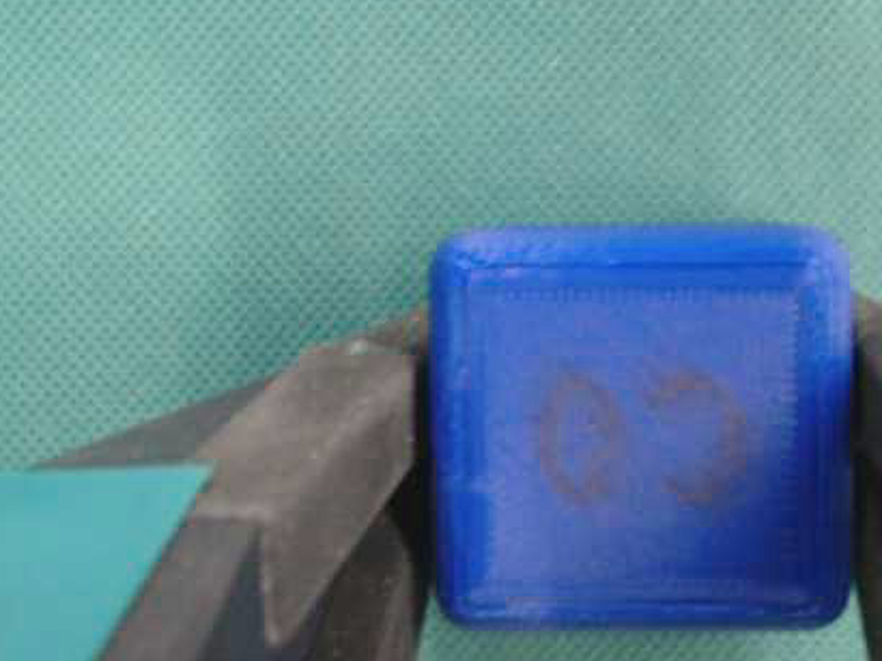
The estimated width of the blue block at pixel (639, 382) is 4.0 centimetres.
